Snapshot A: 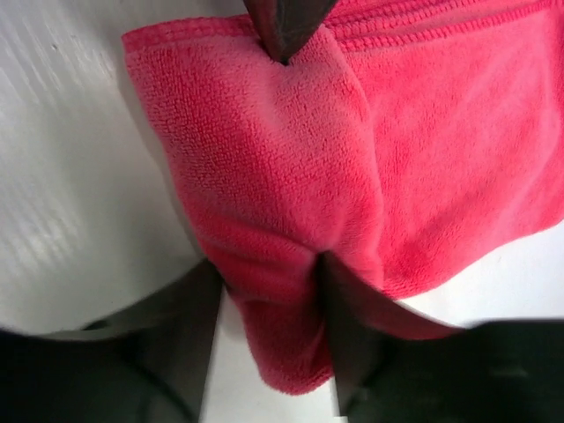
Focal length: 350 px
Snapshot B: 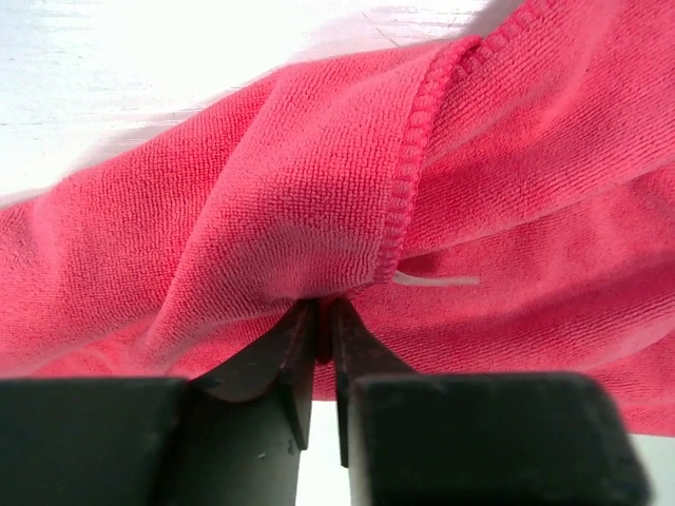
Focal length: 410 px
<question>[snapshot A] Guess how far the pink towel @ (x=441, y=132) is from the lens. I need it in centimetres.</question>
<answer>17.0</answer>
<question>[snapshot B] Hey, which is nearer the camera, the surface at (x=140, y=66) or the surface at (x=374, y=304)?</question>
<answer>surface at (x=140, y=66)</answer>
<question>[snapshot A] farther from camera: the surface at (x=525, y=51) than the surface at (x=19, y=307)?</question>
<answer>yes</answer>
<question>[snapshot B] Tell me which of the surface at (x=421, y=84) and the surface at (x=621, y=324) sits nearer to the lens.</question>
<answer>surface at (x=421, y=84)</answer>
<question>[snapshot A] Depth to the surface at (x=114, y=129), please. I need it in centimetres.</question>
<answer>12.1</answer>
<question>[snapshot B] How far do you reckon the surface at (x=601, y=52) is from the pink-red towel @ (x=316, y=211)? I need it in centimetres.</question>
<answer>9.0</answer>
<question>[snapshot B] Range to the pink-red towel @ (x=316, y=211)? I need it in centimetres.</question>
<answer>9.8</answer>
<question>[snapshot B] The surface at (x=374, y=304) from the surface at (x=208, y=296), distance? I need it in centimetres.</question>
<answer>6.0</answer>
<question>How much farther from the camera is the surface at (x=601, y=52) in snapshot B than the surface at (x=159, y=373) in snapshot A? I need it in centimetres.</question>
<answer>3.9</answer>
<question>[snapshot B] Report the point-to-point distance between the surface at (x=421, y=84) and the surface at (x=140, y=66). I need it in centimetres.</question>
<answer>8.1</answer>
